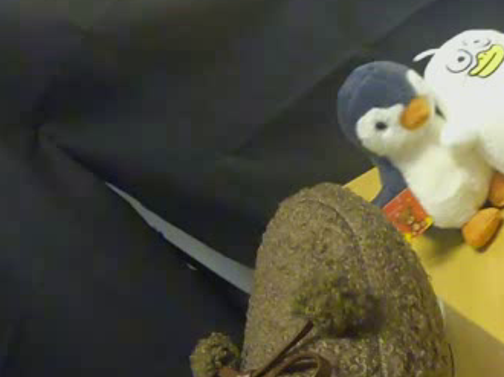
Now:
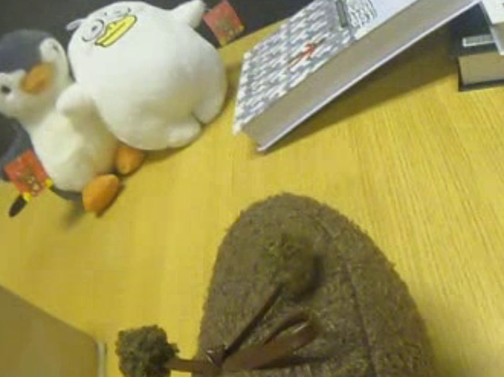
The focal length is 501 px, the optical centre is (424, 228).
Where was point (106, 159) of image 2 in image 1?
[485, 192]
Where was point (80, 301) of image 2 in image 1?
[503, 332]
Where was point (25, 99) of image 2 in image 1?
[404, 136]
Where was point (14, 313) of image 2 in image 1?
[503, 363]
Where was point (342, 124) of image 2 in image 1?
out of view
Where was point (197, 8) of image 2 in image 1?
out of view
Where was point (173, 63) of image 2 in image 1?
out of view
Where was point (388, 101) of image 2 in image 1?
out of view
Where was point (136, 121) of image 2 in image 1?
out of view
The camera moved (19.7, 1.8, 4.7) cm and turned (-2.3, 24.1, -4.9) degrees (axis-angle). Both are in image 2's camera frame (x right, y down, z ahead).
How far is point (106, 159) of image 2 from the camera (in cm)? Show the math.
Same point in image 1: (485, 192)
Lens distortion: too large to triangulate
Estimated depth ≈ 45.6 cm
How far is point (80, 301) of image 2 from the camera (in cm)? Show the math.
Same point in image 1: (503, 332)
Lens distortion: too large to triangulate
Estimated depth ≈ 38.2 cm
